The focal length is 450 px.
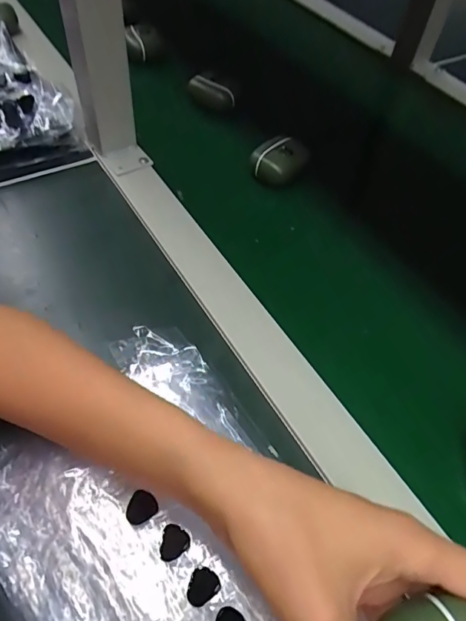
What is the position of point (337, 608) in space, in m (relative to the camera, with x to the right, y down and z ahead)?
(0.035, 0.099, 0.149)

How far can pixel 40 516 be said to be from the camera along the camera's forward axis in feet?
0.822

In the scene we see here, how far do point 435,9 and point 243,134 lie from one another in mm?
298

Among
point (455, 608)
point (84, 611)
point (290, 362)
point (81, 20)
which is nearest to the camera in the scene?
point (455, 608)

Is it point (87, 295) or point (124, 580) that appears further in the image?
point (87, 295)

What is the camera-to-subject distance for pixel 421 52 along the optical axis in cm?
60.5

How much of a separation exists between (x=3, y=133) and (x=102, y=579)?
0.380 metres

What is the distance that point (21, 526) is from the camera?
24.8cm

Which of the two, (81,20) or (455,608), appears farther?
(81,20)

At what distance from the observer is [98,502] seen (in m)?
0.251

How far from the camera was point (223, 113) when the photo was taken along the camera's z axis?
0.517 m

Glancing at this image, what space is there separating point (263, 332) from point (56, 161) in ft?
0.993

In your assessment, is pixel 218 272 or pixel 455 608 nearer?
pixel 455 608

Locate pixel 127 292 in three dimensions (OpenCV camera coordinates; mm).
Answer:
(-105, -18, 446)

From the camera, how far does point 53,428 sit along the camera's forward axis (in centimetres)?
23.1

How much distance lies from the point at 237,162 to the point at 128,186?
172 mm

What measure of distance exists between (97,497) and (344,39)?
2.032ft

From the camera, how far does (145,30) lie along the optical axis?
586mm

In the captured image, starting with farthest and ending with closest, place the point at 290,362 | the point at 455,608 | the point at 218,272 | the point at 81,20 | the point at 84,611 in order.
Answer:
the point at 290,362, the point at 218,272, the point at 81,20, the point at 84,611, the point at 455,608

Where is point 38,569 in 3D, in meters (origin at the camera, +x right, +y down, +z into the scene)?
(-0.102, 0.137, 0.237)

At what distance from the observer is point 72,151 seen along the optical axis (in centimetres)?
43.3

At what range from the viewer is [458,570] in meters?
0.166
